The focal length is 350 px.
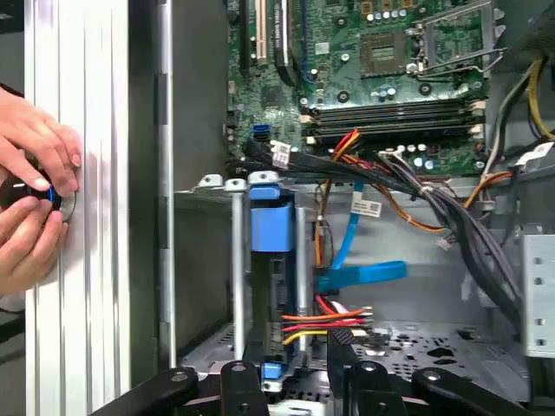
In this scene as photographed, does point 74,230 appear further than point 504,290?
Yes

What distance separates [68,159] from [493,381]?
462 mm

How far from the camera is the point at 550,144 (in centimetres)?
21.9

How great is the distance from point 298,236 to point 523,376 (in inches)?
7.24

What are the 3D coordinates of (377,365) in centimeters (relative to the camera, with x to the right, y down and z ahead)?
(3.4, 5.2, 11.5)

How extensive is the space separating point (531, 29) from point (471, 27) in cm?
7.3

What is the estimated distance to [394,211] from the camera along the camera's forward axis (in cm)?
33.7

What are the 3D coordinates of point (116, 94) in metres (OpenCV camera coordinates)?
(-0.193, -0.142, 0.415)

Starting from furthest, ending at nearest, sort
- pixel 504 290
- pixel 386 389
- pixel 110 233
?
pixel 110 233 → pixel 504 290 → pixel 386 389

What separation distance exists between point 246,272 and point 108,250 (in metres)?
0.272

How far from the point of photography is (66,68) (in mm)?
433

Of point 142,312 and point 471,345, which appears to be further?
point 471,345

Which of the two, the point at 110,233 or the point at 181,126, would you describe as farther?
the point at 110,233

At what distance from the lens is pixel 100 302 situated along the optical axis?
41.6cm

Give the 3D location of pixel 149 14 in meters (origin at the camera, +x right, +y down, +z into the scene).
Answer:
(-0.077, -0.121, 0.208)

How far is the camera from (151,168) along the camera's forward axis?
0.205m

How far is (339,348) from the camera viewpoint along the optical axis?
0.133m

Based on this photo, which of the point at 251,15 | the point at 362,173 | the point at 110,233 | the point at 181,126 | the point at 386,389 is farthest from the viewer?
the point at 110,233

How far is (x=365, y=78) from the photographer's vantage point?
33.0 cm

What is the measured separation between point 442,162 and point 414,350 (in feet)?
0.549

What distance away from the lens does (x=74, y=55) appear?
1.412 feet

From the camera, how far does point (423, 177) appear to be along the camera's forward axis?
1.041ft

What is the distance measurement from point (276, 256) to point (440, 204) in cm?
13.3
